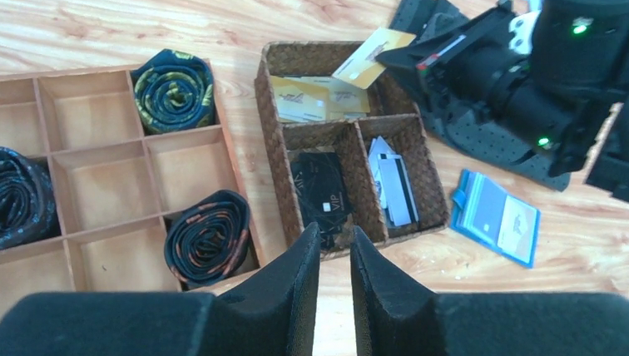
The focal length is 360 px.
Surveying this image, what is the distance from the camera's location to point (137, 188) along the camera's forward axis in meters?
0.41

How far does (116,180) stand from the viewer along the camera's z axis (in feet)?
1.34

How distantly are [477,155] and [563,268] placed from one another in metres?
0.24

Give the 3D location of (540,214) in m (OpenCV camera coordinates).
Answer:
(0.375, 0.060, 0.571)

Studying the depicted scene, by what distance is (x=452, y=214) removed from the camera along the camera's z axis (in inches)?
20.47

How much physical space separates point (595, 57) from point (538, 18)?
40 mm

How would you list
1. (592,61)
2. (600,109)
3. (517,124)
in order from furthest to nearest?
(517,124) > (600,109) > (592,61)

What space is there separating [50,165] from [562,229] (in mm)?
719

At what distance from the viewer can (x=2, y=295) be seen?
349 millimetres

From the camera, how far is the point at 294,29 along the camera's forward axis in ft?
1.78

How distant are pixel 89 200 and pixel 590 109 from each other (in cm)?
46.2

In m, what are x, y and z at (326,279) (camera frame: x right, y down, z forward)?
(0.016, 0.127, 0.447)

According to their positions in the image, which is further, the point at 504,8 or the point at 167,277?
the point at 167,277

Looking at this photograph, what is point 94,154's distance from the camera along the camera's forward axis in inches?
15.11

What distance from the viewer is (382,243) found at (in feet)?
1.29

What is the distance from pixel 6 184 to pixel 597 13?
0.47 metres

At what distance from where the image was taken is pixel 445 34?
0.34 m

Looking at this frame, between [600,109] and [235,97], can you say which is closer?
[600,109]

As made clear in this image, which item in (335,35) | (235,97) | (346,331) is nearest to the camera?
(346,331)

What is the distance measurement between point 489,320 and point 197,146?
44.7cm

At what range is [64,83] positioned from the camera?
39.7cm

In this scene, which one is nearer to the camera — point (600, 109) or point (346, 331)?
point (600, 109)

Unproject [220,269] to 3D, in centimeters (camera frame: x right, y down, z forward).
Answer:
(-9.3, 9.0, 35.8)
